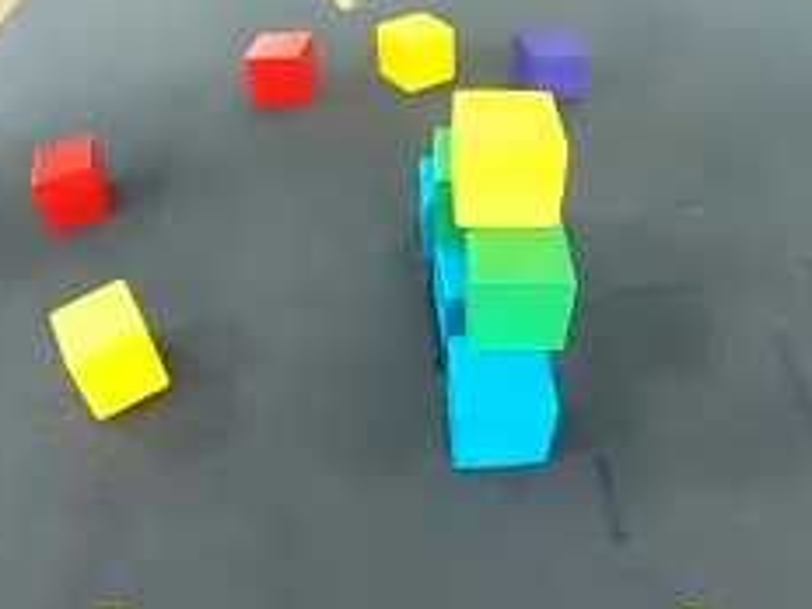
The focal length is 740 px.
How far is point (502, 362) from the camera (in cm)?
21.8
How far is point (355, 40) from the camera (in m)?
0.418
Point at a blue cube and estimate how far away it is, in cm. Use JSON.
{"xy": [498, 390], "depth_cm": 21.3}
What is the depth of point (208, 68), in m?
0.404
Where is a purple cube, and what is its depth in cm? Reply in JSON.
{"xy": [544, 57], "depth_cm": 34.3}
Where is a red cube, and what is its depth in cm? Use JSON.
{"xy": [71, 183], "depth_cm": 29.6}
